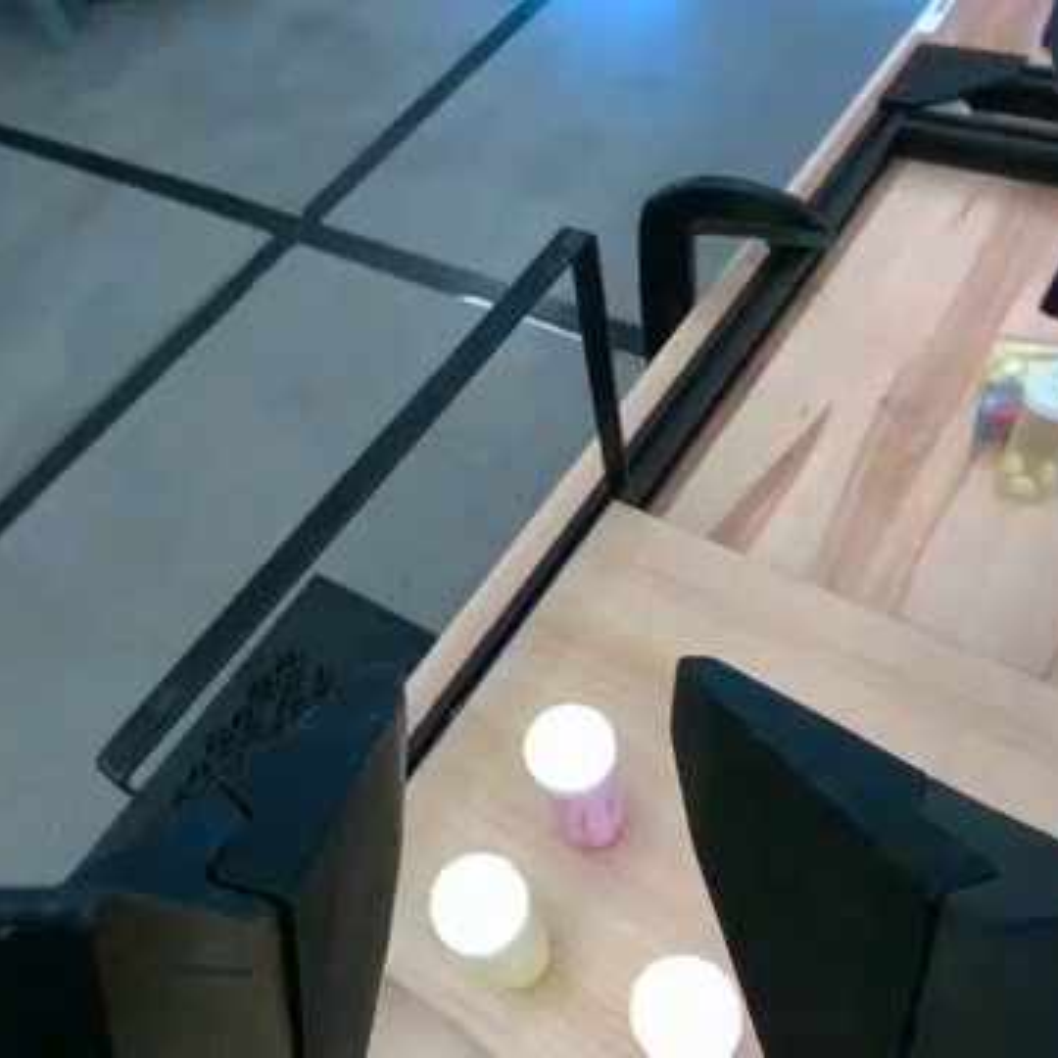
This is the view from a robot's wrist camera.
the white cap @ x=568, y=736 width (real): 2.6 cm
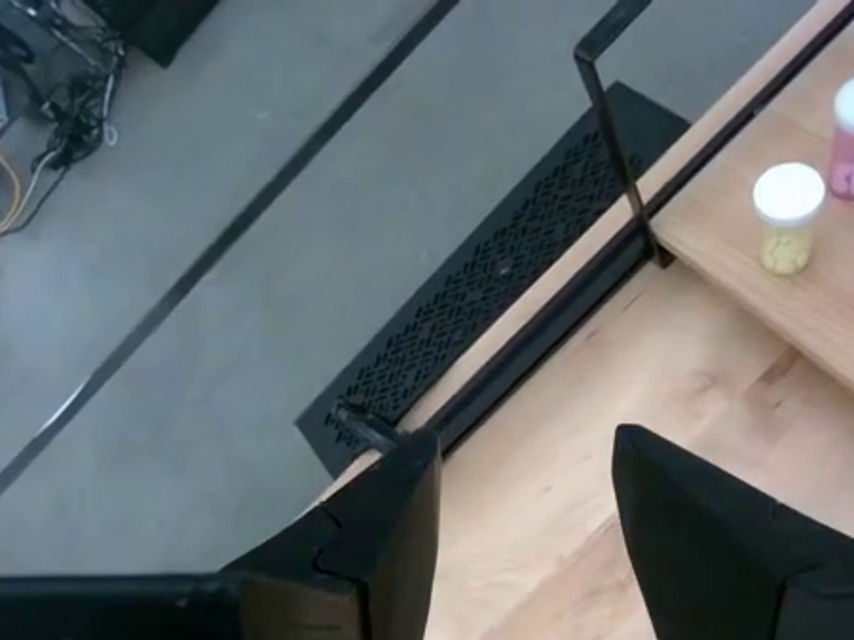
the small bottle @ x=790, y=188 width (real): 2.4 cm
